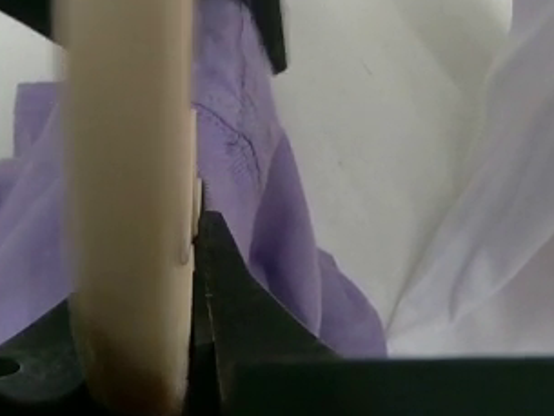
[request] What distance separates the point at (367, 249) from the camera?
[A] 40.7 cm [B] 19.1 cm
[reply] [A]
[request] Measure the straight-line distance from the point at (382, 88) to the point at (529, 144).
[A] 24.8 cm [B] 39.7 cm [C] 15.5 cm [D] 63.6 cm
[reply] [C]
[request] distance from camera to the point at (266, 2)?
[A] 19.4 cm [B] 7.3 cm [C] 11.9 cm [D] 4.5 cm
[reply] [A]
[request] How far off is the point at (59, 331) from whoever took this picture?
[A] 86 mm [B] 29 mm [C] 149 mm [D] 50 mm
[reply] [A]
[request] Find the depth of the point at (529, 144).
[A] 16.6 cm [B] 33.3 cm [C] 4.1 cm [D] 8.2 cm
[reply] [B]
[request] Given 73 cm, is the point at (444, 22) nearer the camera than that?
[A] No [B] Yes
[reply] [B]
